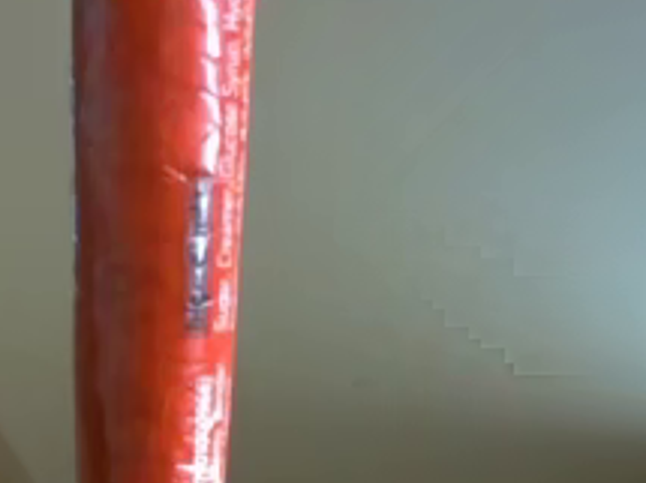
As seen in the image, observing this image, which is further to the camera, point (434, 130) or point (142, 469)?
point (434, 130)

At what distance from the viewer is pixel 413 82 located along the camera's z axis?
2.097 ft

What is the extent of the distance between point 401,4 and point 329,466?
41.7 cm

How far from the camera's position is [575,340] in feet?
2.61

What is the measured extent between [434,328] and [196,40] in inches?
28.32

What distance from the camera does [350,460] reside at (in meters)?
0.85

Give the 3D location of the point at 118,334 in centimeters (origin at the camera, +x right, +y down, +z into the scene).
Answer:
(-1.4, 0.6, 6.4)

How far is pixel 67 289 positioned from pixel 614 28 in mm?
395

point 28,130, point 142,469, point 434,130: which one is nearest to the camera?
point 142,469

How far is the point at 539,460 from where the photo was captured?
0.88 metres

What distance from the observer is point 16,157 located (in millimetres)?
625

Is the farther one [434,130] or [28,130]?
[434,130]

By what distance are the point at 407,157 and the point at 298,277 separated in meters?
0.12

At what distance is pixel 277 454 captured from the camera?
2.743ft

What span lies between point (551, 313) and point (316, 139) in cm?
24.6

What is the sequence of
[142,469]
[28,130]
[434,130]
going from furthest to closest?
[434,130], [28,130], [142,469]

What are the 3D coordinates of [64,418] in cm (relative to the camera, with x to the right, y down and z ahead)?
(-21.3, 14.6, 77.5)

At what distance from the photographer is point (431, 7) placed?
612mm

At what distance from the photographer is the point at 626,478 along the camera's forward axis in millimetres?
910

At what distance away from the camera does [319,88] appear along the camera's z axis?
0.63 metres

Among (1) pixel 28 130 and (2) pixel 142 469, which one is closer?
(2) pixel 142 469

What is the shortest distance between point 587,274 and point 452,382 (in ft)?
0.44

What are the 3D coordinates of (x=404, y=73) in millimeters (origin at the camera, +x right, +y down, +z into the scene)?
(46, -102, 634)
